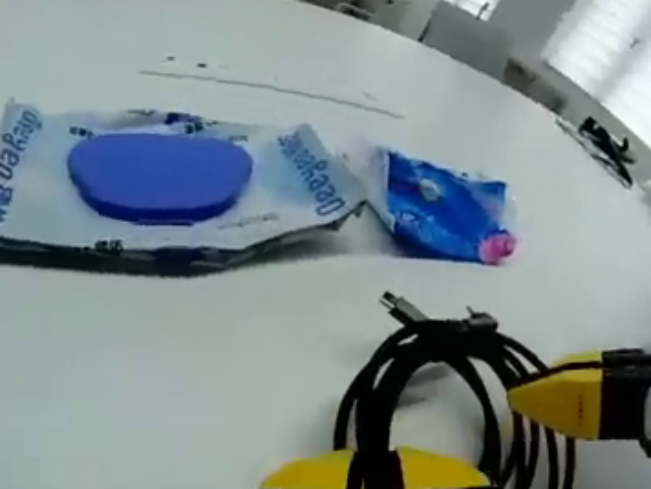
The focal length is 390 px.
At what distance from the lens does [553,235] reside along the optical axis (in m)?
0.37

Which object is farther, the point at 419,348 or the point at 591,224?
the point at 591,224

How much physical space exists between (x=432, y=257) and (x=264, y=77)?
252 millimetres

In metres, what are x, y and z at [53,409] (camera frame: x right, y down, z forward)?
(-0.102, 0.055, 0.106)

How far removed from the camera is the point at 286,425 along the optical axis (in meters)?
0.14

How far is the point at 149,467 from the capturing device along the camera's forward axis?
107mm

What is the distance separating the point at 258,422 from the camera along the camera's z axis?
13.5 cm

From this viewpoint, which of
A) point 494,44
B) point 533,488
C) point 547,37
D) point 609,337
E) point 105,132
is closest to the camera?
point 533,488

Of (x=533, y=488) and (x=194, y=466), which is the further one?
(x=533, y=488)

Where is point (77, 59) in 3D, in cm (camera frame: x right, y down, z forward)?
(-23.9, -17.8, 28.0)

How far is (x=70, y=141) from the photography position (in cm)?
18.6

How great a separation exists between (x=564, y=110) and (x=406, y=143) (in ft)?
8.25

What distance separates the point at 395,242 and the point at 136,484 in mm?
201

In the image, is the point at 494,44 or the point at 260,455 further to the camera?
the point at 494,44

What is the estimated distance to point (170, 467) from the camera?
110 mm

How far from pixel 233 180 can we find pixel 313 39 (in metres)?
0.45

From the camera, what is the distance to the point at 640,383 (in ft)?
0.33

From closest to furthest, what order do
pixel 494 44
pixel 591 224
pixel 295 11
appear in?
pixel 591 224, pixel 295 11, pixel 494 44

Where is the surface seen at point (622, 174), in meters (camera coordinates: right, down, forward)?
(1.130, -0.303, 1.155)

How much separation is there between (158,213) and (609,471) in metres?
0.31

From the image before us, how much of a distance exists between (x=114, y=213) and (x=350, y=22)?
0.81m

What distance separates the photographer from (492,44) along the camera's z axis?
152.7 cm

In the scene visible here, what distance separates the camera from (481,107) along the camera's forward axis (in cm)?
66.6
